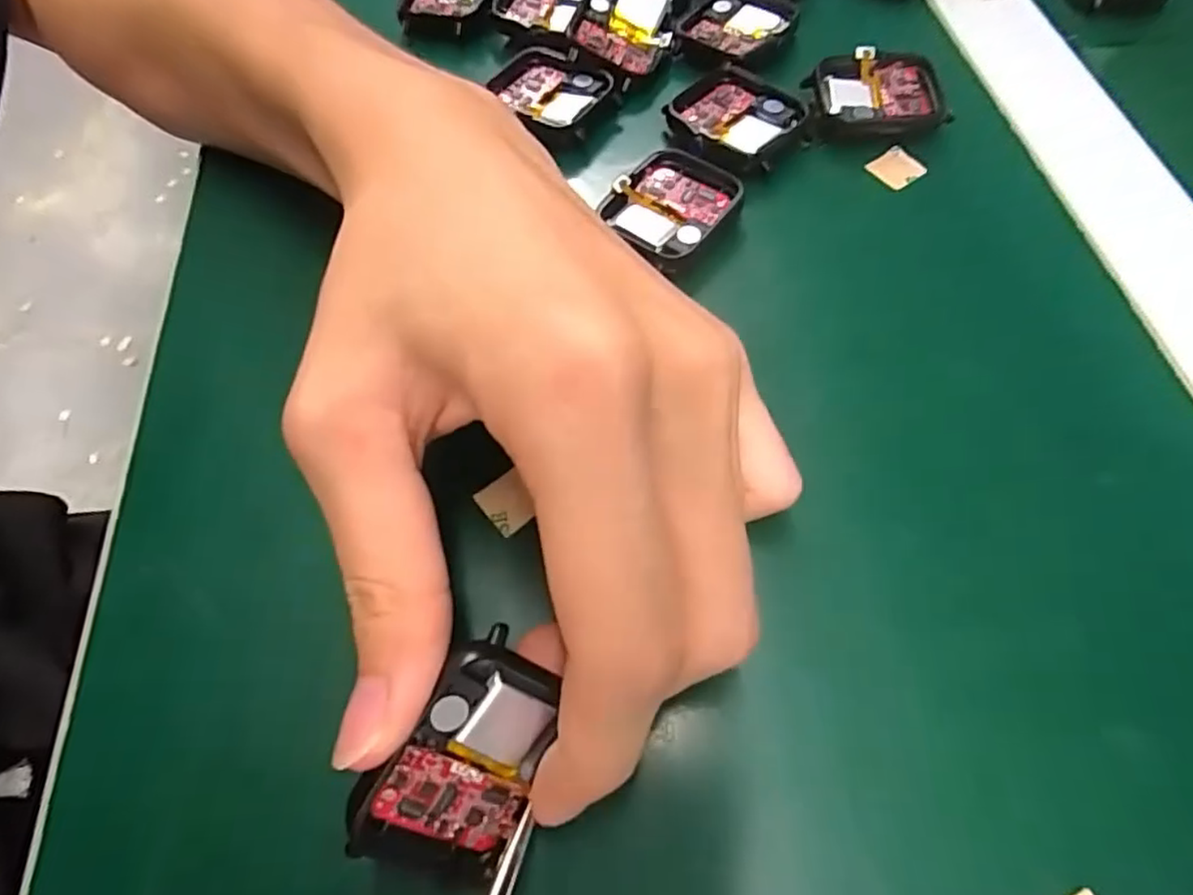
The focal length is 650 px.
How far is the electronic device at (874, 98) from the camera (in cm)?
23.2
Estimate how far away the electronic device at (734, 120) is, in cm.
22.9
